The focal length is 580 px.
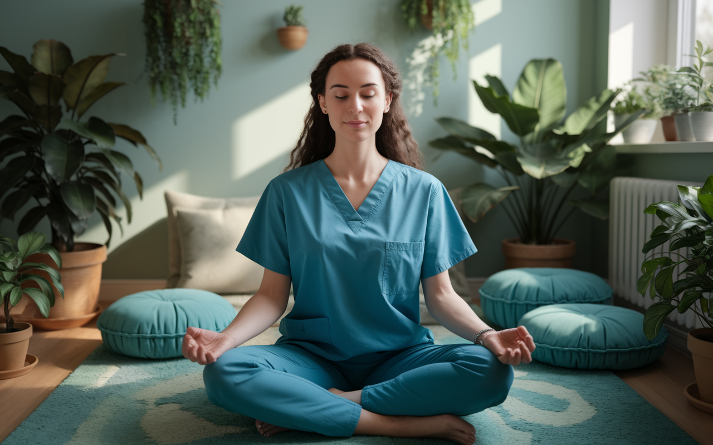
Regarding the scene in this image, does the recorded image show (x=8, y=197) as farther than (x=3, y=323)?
Yes

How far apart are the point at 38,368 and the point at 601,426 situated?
6.29ft

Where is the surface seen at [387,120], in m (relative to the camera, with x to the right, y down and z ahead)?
(0.09, -0.30, 1.72)

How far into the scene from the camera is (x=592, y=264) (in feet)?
11.0

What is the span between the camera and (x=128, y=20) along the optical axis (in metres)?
3.07

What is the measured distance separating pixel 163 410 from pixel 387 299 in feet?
2.50

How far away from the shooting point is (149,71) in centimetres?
310

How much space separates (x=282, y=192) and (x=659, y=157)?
6.43 feet

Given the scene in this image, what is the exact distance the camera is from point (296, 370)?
4.91ft

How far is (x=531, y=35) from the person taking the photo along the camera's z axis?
3.19 metres

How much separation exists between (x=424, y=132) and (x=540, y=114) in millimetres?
622

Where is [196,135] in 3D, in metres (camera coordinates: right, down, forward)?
(-0.87, -0.48, 3.17)

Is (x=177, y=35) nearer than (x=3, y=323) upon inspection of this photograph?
No

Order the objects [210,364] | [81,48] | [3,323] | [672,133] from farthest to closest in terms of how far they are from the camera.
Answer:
[81,48] > [672,133] > [3,323] > [210,364]

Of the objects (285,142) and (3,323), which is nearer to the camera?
(3,323)

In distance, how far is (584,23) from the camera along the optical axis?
3.19 metres

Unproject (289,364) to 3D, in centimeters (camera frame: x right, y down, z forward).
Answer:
(-17, 37, 150)

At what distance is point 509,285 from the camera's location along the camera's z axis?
2.51 meters

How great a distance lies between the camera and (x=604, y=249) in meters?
3.21

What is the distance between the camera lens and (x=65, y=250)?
8.85 feet

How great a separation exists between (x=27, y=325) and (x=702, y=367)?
2.27 metres

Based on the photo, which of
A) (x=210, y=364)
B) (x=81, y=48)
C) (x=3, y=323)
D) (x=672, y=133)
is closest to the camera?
(x=210, y=364)

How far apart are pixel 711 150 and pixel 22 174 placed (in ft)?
9.10
